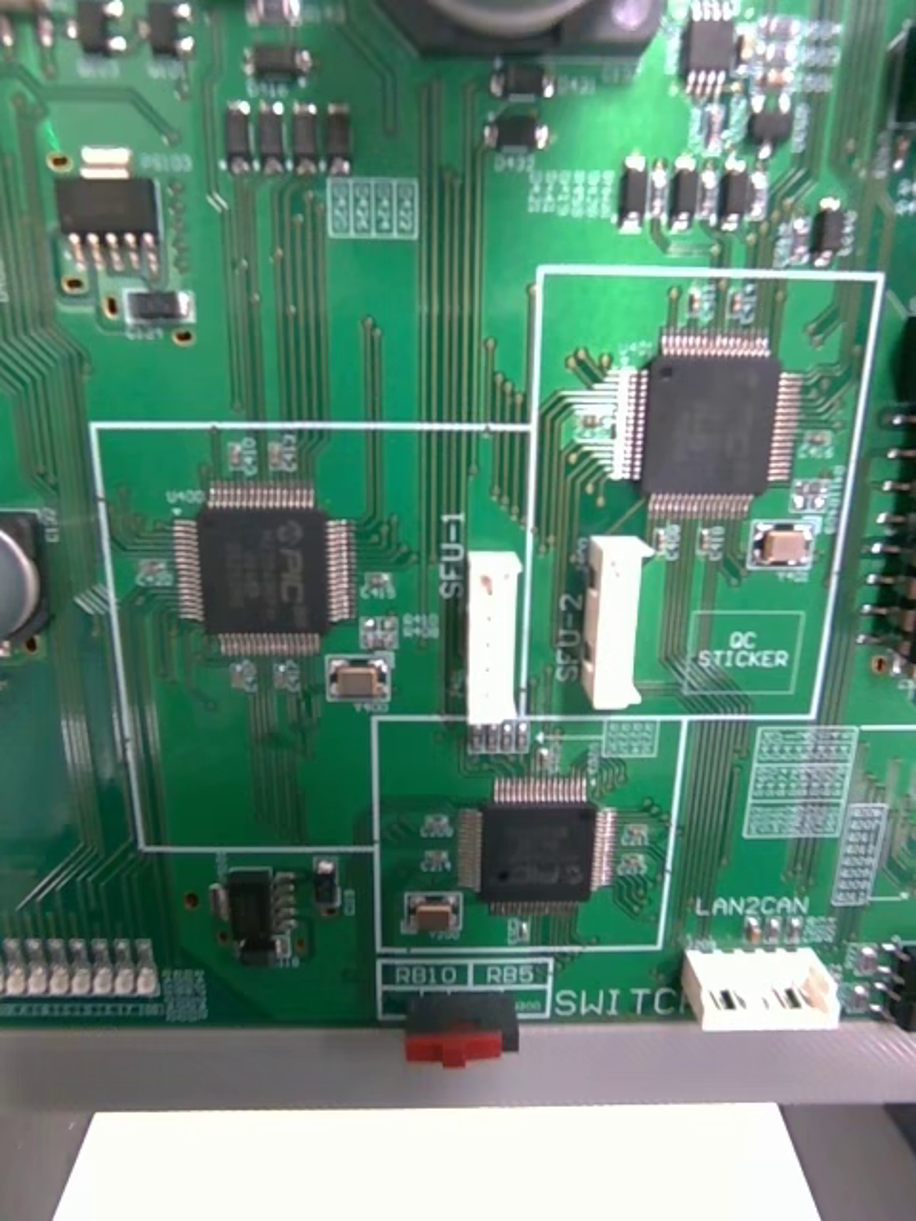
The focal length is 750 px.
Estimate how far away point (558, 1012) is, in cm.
7.2
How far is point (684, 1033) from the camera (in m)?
0.073
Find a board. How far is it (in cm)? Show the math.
Position in the image: (386, 510)
Edges: (457, 1004), (458, 27)
Size in pixels = sqrt((458 - 457)^2 + (1004 - 27)^2) = 977 px
Actual size: about 7.7 cm
Depth = focal length * actual size / size in pixels = 750 * 7.7 / 977 = 5.9 cm
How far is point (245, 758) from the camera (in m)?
0.063
